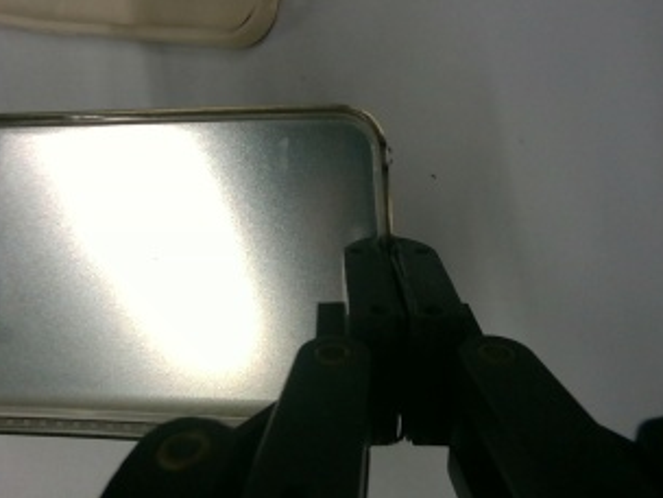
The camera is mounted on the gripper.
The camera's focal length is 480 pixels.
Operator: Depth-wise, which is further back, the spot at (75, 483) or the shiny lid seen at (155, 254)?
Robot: spot at (75, 483)
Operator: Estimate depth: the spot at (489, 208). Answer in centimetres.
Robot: 15.5
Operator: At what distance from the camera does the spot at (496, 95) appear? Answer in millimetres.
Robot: 152
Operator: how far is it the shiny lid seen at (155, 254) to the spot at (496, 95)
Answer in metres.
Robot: 0.115
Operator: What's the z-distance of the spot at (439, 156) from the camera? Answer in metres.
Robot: 0.160
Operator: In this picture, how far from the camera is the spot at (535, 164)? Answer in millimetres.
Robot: 148
